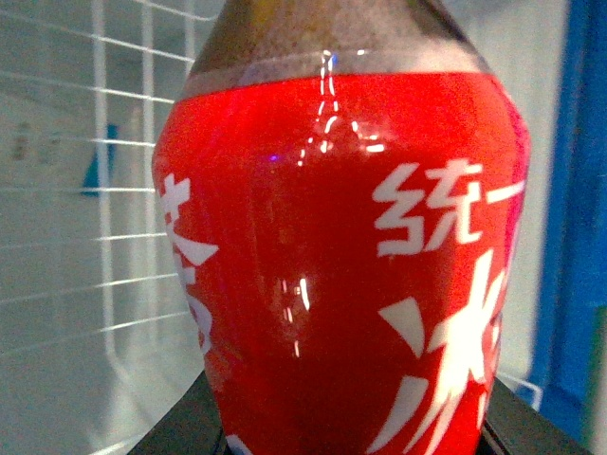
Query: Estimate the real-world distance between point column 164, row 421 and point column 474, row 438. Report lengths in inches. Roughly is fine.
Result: 2
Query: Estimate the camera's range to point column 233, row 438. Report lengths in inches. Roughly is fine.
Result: 3
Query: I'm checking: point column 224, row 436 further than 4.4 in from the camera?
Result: No.
